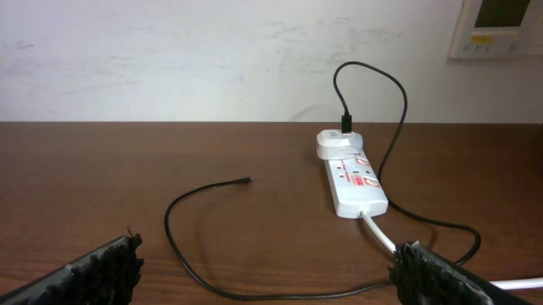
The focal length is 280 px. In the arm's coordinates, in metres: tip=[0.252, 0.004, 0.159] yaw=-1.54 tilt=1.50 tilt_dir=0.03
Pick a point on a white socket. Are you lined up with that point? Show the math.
White socket: at (352, 177)
Going straight down, the gripper lands: below the picture
Error right in the picture ≈ 0.110 m
Error up in the picture ≈ 0.253 m
Picture right, in the arm's axes = (cos(yaw), sin(yaw)) = (cos(-1.54), sin(-1.54)) = (0.031, -1.000)
Picture up, in the arm's axes = (-sin(yaw), cos(yaw)) = (1.000, 0.031)
Move = error right × picture right + error up × picture up = 0.110 × (0.031, -1.000) + 0.253 × (1.000, 0.031) = (0.256, -0.102) m
Goal = tip + move = (0.252, 0.004) + (0.256, -0.102) = (0.508, -0.098) m
Distance to move = √(0.256² + (-0.102)²) = 0.276 m
Lined up (within 0.02 m)? 0.276 ≥ 0.02, so no
